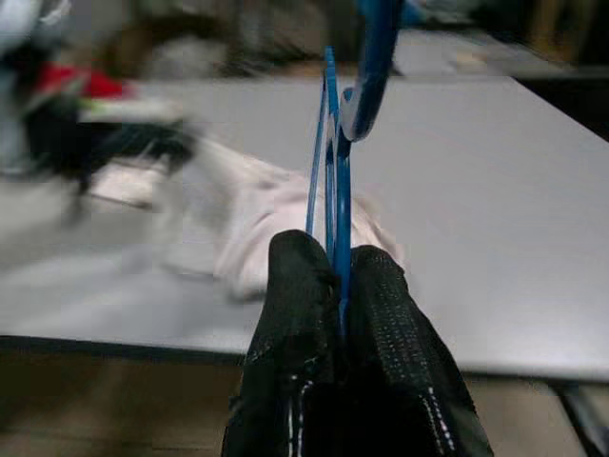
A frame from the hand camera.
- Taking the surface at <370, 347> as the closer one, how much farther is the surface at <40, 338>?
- 7.8 inches
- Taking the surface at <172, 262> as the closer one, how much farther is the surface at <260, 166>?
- 3.5 inches
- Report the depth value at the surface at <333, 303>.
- 2.8 inches
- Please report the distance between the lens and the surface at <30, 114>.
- 9.4 inches
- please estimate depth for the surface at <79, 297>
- 11.3 inches
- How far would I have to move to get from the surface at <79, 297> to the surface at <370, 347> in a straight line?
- 11.5 inches
